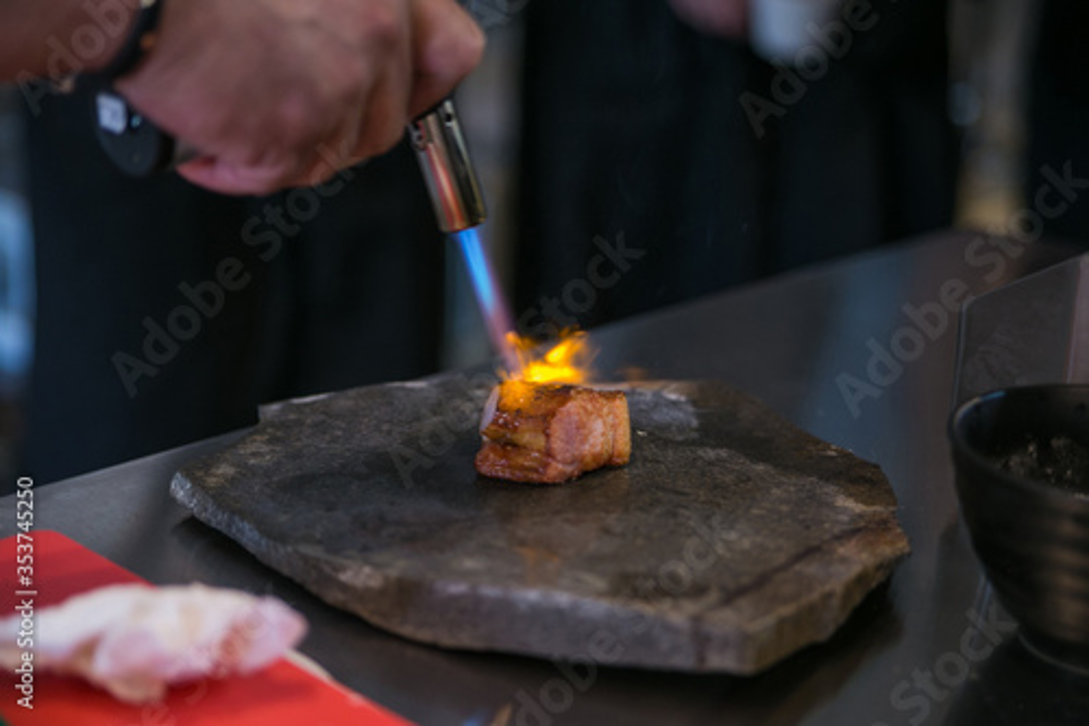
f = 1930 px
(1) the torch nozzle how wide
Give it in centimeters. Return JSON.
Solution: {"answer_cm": 2.3}
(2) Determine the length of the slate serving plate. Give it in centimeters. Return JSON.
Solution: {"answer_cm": 30.7}
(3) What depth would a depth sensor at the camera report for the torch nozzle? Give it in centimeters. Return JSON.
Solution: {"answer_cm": 88.4}
